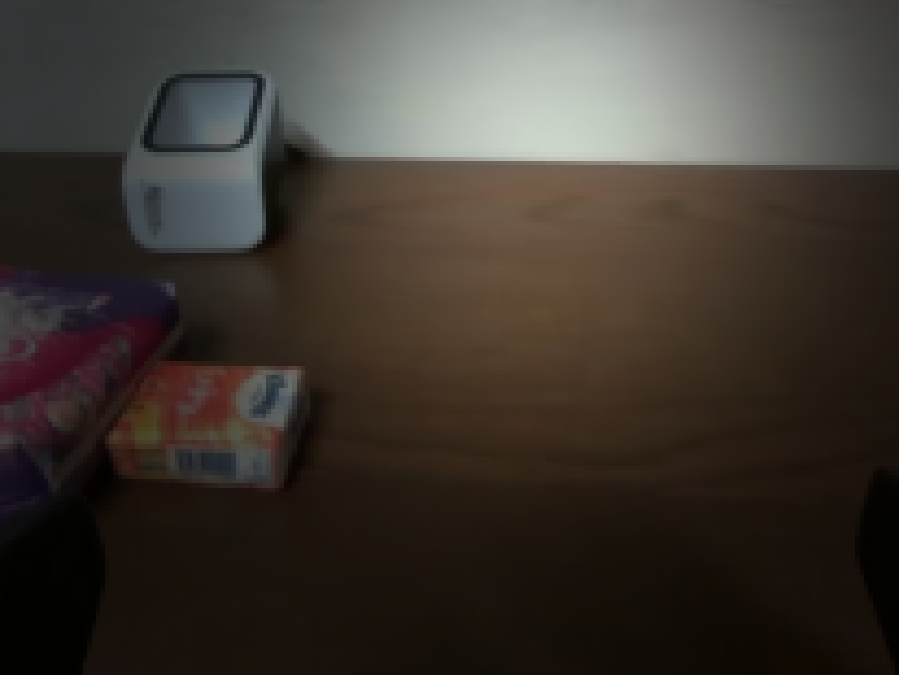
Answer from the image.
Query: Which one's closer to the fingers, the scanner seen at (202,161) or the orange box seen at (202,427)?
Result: orange box
